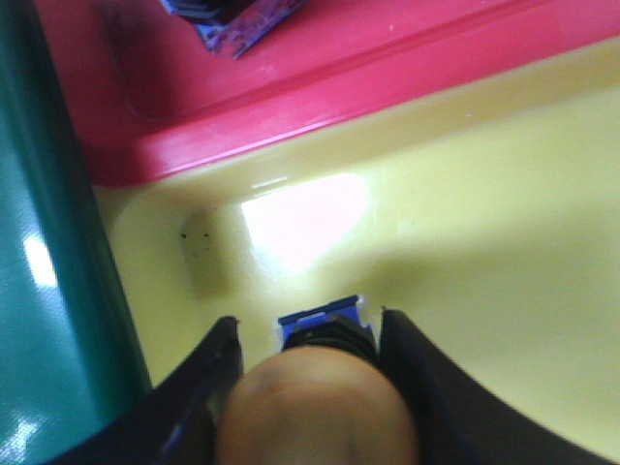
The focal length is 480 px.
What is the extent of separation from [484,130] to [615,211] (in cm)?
5.0

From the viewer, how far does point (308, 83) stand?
14.3cm

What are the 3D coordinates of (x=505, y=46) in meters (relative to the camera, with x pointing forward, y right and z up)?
(0.131, 0.054, 0.048)

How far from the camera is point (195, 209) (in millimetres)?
180

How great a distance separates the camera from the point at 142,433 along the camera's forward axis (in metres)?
0.069

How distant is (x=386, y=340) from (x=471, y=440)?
1.61 inches

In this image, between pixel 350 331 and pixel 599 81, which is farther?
pixel 599 81

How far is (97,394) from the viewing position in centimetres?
12.4

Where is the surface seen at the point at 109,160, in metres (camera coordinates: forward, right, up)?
(0.152, -0.062, 0.019)

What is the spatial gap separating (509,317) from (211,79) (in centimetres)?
13.7

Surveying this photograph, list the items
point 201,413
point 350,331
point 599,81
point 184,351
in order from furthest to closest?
point 184,351 → point 599,81 → point 350,331 → point 201,413

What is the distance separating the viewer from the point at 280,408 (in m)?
0.085

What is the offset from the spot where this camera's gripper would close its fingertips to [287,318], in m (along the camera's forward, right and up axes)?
(0.060, -0.010, -0.004)

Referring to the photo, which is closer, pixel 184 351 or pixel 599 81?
pixel 599 81

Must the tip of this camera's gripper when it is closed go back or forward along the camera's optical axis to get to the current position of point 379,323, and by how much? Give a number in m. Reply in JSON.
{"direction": "forward", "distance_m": 0.060}

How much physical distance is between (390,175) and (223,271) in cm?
7.4

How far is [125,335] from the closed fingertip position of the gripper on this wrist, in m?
0.054

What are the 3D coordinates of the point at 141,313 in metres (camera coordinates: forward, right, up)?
(0.153, -0.053, -0.029)

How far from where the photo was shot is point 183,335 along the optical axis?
176 millimetres

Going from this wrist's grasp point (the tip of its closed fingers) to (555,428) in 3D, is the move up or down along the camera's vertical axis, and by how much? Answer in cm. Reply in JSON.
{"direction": "down", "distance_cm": 4.1}

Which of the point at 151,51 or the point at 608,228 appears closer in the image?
the point at 608,228

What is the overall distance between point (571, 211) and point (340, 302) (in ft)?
0.275

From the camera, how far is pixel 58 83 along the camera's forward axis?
13.0cm

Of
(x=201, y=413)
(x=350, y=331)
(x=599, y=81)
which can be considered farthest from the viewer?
(x=599, y=81)

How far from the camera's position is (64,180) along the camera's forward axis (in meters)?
0.125

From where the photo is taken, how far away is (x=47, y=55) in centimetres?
12.9

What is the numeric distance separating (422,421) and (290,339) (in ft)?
0.126
